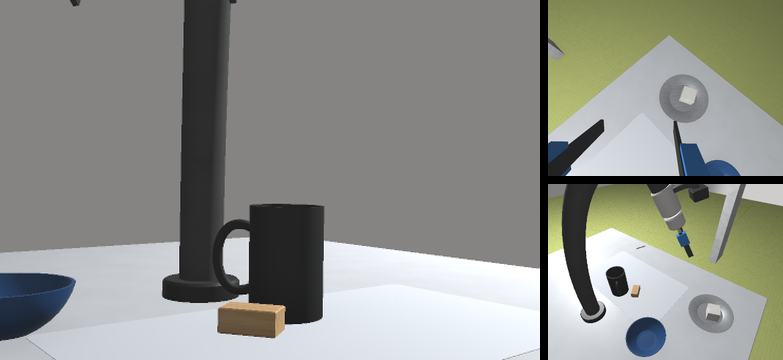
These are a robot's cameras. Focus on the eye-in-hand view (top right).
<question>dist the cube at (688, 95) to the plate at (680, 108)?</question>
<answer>~6.0 centimeters.</answer>
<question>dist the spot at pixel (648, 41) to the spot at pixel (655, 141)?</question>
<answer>~118.5 centimeters.</answer>
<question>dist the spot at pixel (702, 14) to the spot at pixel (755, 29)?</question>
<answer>~66.3 centimeters.</answer>
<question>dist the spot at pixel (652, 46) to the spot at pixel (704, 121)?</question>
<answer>~110.3 centimeters.</answer>
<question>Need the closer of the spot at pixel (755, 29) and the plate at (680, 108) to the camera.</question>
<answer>The plate at (680, 108).</answer>
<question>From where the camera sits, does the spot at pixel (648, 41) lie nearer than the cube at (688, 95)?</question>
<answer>No.</answer>
